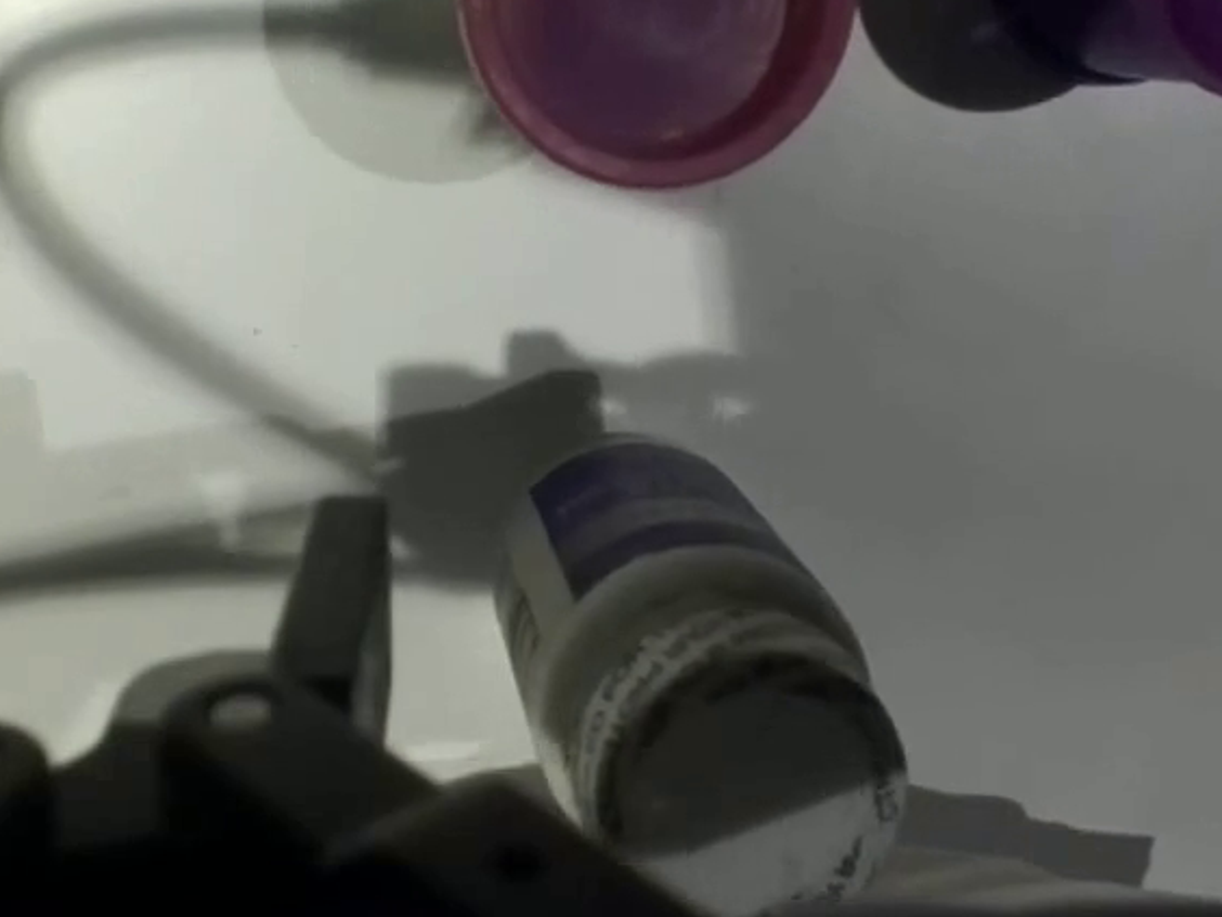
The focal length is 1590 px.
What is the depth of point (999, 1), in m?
0.260
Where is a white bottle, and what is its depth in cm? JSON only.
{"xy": [677, 653], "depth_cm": 19.4}
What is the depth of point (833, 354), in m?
0.273
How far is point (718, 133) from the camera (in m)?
0.206
